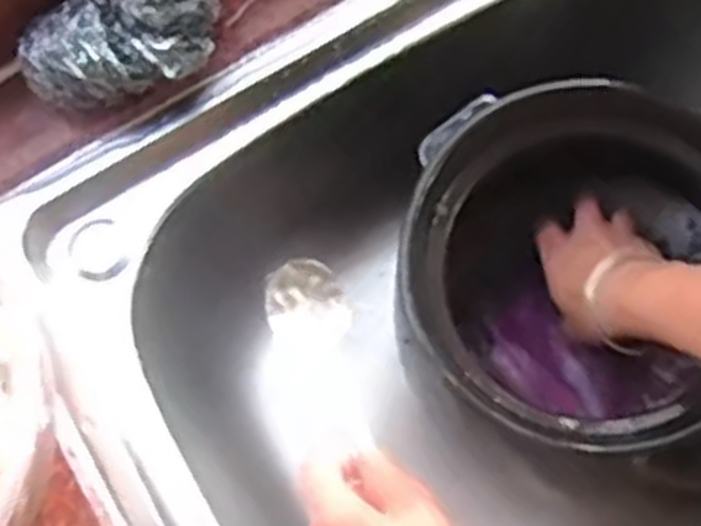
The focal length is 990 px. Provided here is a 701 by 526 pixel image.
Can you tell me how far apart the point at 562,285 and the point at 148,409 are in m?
0.259

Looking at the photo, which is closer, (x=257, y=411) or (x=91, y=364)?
(x=91, y=364)

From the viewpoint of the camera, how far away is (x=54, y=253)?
577mm

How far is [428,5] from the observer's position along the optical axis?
1.961 feet

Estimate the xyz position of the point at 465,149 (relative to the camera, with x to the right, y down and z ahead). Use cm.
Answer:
(6.7, -6.7, 57.8)

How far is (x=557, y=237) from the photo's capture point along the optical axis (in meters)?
0.636

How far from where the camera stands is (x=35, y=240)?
0.574 metres

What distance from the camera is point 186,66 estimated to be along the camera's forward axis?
55.9 cm

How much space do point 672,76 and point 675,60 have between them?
17 mm

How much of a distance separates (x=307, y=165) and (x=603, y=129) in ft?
0.821

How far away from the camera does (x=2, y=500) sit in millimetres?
461

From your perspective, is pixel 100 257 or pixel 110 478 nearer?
pixel 110 478

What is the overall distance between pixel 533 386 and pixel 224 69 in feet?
0.930

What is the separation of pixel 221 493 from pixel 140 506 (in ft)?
0.433

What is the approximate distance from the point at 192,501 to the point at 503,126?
27.3cm

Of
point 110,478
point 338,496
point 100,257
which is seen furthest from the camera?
point 100,257

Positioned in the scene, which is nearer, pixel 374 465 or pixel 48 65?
pixel 374 465

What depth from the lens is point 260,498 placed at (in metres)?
0.660

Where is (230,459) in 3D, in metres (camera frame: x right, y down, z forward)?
(-0.079, 0.130, 0.665)

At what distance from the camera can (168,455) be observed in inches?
21.51

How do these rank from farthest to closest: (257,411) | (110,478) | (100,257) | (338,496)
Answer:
(257,411)
(100,257)
(110,478)
(338,496)

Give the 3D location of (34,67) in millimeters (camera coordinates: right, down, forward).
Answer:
(-169, -105, 548)

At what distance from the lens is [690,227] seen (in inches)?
26.31
